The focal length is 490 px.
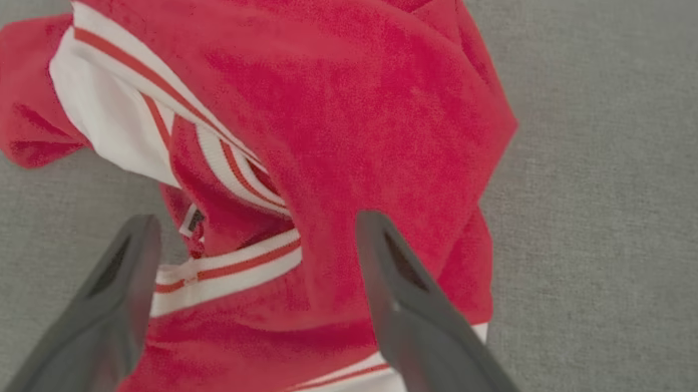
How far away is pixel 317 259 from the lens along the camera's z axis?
161mm

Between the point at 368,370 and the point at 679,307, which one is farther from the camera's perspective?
the point at 679,307

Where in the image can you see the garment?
(309, 99)

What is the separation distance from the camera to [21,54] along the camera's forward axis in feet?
0.718

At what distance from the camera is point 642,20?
0.310m

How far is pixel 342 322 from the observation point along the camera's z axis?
16.9cm

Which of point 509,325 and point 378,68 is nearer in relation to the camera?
point 378,68

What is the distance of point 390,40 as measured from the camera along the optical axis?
0.182 m

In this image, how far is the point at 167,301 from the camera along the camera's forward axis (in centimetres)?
17.4

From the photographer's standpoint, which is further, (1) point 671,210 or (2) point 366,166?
(1) point 671,210

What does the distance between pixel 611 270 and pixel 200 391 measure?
0.636 feet

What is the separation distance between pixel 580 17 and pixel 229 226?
24.2 centimetres

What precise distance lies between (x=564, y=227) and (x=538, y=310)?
0.140ft

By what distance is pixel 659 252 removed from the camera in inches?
10.31

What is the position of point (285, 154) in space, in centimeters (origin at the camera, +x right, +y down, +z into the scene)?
(-2.1, -1.3, 16.0)

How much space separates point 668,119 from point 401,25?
0.184m

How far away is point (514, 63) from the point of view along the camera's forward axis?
0.280 meters

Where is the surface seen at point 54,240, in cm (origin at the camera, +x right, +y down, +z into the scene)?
(-13.5, 2.1, 21.3)
